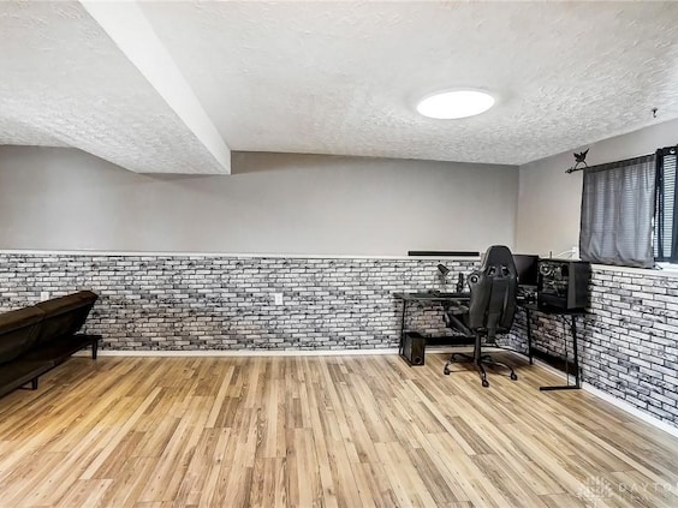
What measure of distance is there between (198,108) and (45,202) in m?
2.70

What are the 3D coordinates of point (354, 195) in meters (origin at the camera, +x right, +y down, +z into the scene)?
(0.18, -0.72, 4.59)

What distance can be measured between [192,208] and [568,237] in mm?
4165

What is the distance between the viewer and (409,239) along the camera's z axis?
471 cm

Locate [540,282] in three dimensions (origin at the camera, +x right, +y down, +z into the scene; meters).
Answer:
(2.01, 0.29, 3.81)

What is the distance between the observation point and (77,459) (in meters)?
2.29

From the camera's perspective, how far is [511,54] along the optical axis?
200cm

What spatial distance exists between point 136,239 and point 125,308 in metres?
0.81

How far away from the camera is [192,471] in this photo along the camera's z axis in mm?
2210

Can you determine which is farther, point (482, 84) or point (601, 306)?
point (601, 306)

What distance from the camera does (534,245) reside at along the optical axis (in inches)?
178

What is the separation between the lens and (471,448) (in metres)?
2.56

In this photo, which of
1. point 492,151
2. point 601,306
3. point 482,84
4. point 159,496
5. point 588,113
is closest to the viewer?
point 159,496

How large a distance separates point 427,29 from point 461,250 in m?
3.40

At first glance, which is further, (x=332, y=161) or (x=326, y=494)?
(x=332, y=161)

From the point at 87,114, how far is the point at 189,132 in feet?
2.04

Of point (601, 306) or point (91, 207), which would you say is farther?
point (91, 207)

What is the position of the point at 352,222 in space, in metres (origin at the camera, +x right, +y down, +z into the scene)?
(0.17, -0.38, 4.60)

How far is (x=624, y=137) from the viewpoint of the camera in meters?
3.41

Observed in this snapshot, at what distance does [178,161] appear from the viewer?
142 inches

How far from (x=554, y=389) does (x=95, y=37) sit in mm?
4278

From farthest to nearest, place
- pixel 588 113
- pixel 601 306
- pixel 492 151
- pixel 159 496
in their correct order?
pixel 492 151 > pixel 601 306 > pixel 588 113 > pixel 159 496

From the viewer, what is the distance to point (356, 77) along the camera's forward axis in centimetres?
228
